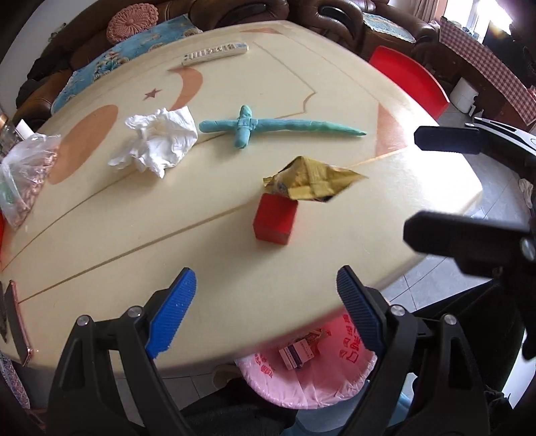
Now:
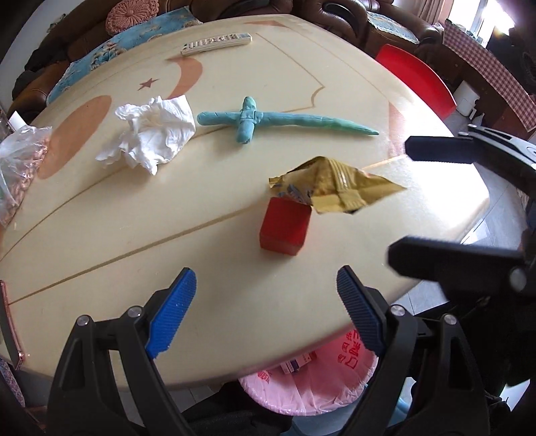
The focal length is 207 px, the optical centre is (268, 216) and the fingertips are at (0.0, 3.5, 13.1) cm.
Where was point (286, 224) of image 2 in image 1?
[276, 217]
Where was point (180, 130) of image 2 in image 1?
[184, 138]
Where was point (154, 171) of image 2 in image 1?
[162, 174]
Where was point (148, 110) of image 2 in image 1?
[155, 120]
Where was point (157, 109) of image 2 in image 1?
[163, 119]
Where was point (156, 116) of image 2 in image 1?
[162, 125]
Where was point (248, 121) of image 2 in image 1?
[244, 128]
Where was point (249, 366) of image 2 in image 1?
[248, 346]
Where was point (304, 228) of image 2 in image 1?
[291, 220]
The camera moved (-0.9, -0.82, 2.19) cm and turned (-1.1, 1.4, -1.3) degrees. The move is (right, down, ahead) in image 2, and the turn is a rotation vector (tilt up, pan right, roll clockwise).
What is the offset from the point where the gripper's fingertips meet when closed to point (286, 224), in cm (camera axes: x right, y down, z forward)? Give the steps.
Match in image 1: (276, 217)
Lens distortion: small
Without the rotation = (276, 217) rotated by (1.1, -1.4, 1.3) degrees = (271, 213)
Parallax in x = 271 − 286 = -15 px
Pixels from centre = 271 − 268 = 3 px
Depth = (focal length × move right − pixels from centre × move ahead) ÷ parallax = (207 × (-0.9) − 3 × 2.19) ÷ (-15) = (-186.3 − 6.57) ÷ (-15) = -192.87 ÷ (-15) = 12.9 cm
Right of the camera = (x − centre x) × depth ÷ focal length = (286 − 268) × 12.9 ÷ 207 = 1.1 cm
Down from the camera = (y − centre y) × depth ÷ focal length = (224 − 216) × 12.9 ÷ 207 = 0.5 cm
Offset = (right, down, depth) − fingertips = (1.1, 0.5, 12.9) − (0.0, 3.5, 13.1) = (1.1, -3.0, -0.2) cm
Between the fingers? no
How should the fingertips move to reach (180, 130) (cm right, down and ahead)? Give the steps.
Match in image 1: (184, 138)
Lens distortion: too large to triangulate
Depth ≈ 17.6 cm
Right of the camera ≈ -8.6 cm
Down from the camera ≈ -8.3 cm
Offset = (right, down, depth) − fingertips = (-8.6, -8.3, 17.6) − (0.0, 3.5, 13.1) = (-8.6, -11.8, 4.5) cm
Between the fingers? no
